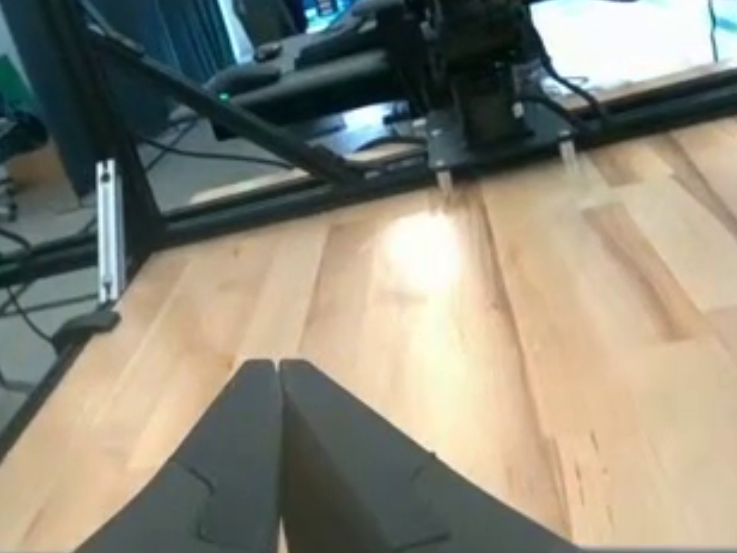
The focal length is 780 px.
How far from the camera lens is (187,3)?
3564mm

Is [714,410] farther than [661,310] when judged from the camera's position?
No

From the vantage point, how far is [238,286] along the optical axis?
656 millimetres

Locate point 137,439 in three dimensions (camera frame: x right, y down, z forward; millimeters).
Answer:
(-144, 102, 470)

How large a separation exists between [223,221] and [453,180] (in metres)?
0.230

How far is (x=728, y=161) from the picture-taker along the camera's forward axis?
635mm

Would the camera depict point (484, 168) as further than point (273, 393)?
Yes

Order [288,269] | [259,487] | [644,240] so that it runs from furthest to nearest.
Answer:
[288,269] > [644,240] > [259,487]

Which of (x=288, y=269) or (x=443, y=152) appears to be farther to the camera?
(x=443, y=152)

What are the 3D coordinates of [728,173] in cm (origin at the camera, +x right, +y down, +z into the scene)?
(25.3, -7.5, 61.7)

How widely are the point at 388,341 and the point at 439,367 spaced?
0.172 feet

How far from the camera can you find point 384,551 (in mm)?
63

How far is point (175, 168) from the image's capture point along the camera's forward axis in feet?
2.768

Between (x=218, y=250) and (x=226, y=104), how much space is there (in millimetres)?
143

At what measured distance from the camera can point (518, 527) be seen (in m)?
0.066

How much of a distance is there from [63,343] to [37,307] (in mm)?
122

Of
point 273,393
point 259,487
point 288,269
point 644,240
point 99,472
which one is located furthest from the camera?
point 288,269

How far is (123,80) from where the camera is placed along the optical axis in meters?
0.743

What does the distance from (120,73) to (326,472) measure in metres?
0.738

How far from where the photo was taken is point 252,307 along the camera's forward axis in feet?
1.992

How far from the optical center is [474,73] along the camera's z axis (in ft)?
2.405

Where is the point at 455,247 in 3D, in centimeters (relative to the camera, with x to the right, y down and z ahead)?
(6.3, -2.2, 61.6)

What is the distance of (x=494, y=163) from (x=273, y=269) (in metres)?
0.227
